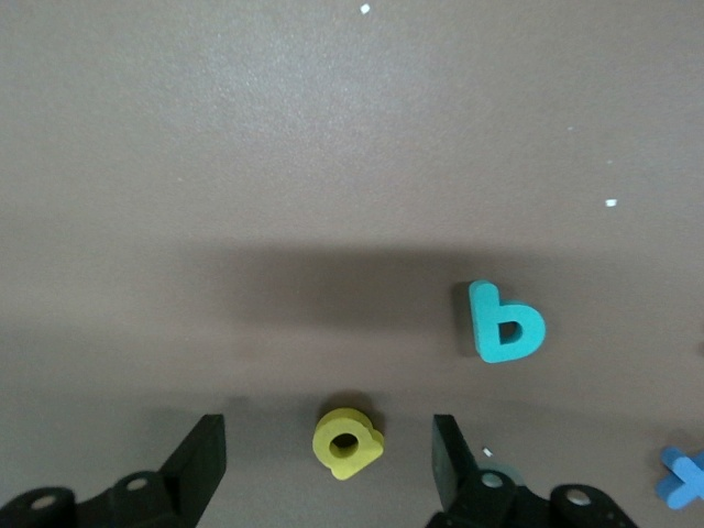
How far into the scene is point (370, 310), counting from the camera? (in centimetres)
That's 16.5 centimetres.
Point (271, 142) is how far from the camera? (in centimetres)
15.2 centimetres.
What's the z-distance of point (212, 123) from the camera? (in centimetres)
Around 15.1 centimetres.
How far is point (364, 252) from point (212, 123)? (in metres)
Straight line: 0.071 metres.
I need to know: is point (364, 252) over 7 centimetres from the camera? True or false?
True
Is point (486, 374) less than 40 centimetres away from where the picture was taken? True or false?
True
